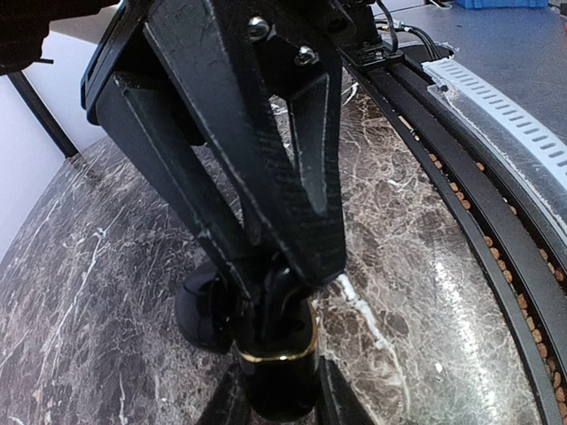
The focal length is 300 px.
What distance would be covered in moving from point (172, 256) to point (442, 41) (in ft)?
1.482

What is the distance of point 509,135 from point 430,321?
0.170m

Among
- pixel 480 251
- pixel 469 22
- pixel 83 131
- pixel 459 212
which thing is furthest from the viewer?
pixel 83 131

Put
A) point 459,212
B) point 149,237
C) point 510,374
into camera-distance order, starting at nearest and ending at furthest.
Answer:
point 510,374 → point 459,212 → point 149,237

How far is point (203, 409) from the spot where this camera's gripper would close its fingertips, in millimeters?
84

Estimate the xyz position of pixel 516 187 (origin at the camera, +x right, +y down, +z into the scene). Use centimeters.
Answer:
(16.3, -1.8, 16.1)

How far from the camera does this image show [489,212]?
0.160 m

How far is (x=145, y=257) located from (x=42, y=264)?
0.752 feet

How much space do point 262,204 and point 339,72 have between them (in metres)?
0.059

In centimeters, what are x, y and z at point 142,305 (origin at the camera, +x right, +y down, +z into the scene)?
(-10.6, 7.2, 21.7)

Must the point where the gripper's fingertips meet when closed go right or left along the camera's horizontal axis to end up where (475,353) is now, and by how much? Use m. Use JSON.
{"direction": "right", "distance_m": 0.093}

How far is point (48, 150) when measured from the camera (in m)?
0.655

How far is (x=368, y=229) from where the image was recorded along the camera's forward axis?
0.624 ft

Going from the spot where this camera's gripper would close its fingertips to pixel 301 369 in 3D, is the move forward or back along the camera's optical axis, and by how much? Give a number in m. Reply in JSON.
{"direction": "back", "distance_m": 0.024}

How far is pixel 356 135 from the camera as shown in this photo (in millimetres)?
264

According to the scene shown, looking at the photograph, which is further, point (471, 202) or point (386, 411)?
point (471, 202)

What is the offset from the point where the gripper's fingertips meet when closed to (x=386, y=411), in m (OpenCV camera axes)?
(0.048, 0.037, 0.021)

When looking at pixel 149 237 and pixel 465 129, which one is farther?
pixel 149 237

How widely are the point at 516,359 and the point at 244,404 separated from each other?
0.128m

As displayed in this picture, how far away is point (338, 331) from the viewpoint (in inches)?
5.96

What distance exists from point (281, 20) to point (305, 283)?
72mm

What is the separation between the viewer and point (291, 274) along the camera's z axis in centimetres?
7.0

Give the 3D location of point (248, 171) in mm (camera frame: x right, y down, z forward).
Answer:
(-6, -9, 62)

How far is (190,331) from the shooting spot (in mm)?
74

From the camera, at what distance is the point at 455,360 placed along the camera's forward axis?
4.56 inches

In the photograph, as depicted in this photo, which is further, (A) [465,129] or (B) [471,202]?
(A) [465,129]

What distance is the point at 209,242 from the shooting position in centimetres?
7.6
